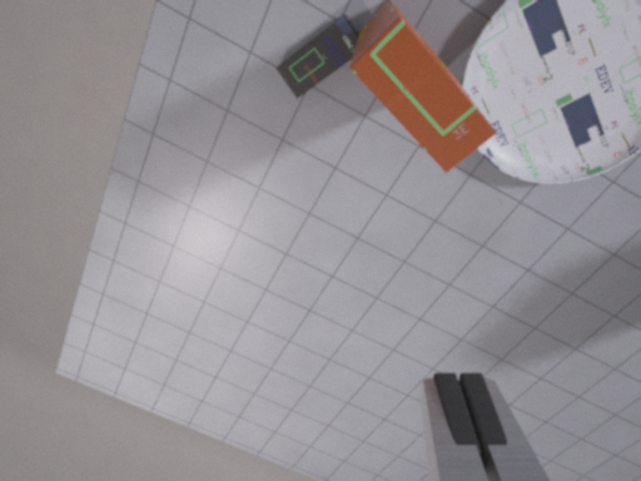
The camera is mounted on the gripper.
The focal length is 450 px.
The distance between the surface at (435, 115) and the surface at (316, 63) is 17.2 centimetres.
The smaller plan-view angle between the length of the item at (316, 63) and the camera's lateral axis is 36 degrees.
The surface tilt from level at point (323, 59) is 0 degrees.
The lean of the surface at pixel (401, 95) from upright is 90 degrees.
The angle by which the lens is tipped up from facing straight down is 31 degrees.
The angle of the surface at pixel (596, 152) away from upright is 68 degrees.
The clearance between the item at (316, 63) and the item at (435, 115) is 0.4 centimetres.
